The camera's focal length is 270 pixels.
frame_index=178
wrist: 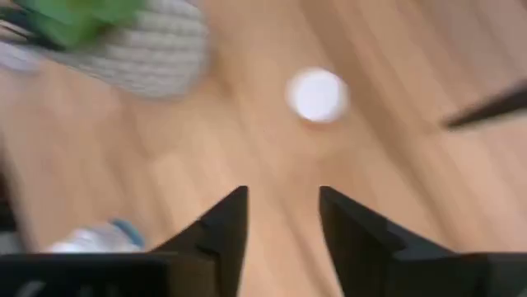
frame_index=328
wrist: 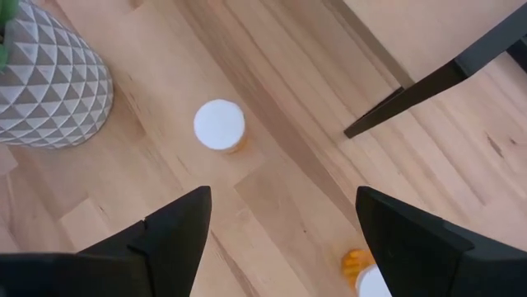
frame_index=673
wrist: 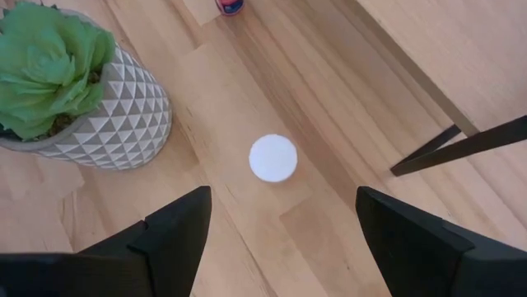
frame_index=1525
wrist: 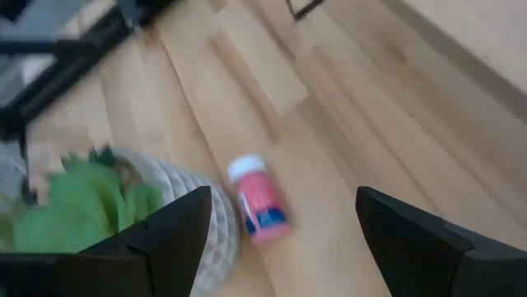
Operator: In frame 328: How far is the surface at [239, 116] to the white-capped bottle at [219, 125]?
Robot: Looks like 1.9 cm.
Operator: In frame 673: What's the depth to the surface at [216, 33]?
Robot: About 36.2 cm from the camera.
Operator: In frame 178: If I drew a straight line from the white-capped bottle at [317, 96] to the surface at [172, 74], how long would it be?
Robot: Somewhere around 15.2 cm.
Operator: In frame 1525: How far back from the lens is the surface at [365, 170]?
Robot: 25.3 cm from the camera.
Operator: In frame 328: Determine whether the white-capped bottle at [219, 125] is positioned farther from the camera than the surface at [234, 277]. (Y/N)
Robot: N
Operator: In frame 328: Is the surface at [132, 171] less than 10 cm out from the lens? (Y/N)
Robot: N
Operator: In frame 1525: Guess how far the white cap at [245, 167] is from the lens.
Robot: About 25.9 cm from the camera.
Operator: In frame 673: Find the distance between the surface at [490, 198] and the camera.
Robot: About 28.2 cm from the camera.
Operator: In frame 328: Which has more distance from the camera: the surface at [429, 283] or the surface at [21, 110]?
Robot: The surface at [21, 110], by depth.
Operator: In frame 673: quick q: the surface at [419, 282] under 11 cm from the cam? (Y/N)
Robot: Y
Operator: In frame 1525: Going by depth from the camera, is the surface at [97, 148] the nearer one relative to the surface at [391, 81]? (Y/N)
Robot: N
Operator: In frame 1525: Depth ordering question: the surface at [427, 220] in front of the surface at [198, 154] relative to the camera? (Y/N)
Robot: Y
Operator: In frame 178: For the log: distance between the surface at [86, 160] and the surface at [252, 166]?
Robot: Around 21.6 cm, point to point.
